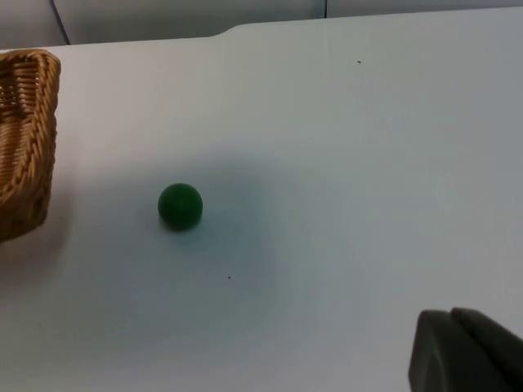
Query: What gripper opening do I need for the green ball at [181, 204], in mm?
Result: Something like 42 mm.
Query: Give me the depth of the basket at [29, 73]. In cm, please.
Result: Estimated at 49.5 cm.
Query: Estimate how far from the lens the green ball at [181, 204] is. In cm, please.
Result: 47.0 cm.
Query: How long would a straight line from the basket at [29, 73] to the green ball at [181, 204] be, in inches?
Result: Somewhere around 7.9 in.
